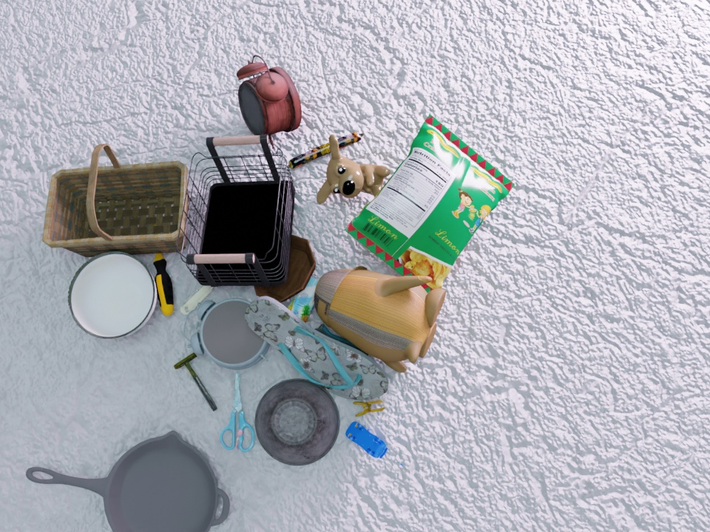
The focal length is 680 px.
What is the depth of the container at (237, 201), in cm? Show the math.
Edges: (237, 136), (237, 285)
Real span across the line of sight ≈ 25.3 cm
Apparent span = 285 − 136 = 149 px
Distance = focal length × real span / apparent span = 680 × 25.3 / 149 = 115.5 cm
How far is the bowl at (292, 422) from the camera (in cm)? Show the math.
Edges: (297, 378), (297, 465)
Real span across the line of sight ≈ 14.5 cm
Apparent span = 465 − 378 = 87 px
Distance = focal length × real span / apparent span = 680 × 14.5 / 87 = 113.3 cm
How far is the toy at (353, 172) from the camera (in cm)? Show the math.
Edges: (326, 170), (390, 170)
Real span across the line of sight ≈ 11.2 cm
Apparent span = 390 − 326 = 64 px
Distance = focal length × real span / apparent span = 680 × 11.2 / 64 = 119.0 cm
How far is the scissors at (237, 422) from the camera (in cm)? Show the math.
Edges: (239, 374), (222, 445)
Real span across the line of sight ≈ 12.7 cm
Apparent span = √((239 − 222)² + (445 − 374)²) = 73 px
Distance = focal length × real span / apparent span = 680 × 12.7 / 73 = 118.3 cm
